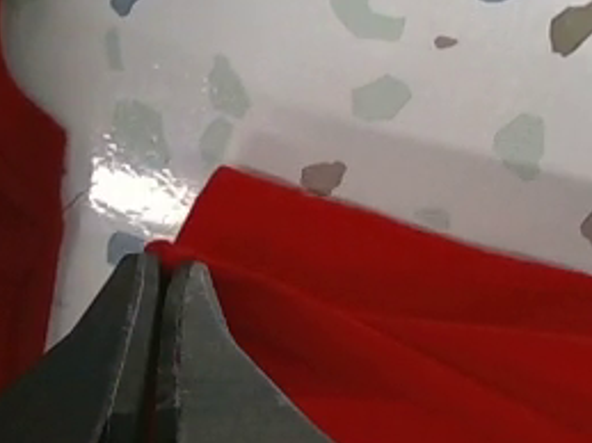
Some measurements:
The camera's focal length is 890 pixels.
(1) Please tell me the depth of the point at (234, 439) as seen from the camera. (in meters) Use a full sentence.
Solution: The camera is separated from the point at (234, 439) by 0.08 m.
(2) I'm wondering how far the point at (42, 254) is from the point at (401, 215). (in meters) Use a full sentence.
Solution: The distance from the point at (401, 215) to the point at (42, 254) is 0.09 m.
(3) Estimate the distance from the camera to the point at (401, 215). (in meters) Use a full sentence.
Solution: From the viewpoint of this photo, the point at (401, 215) is 0.22 m away.
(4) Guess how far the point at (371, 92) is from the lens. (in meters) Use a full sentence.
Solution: The point at (371, 92) has a depth from the camera of 0.21 m.
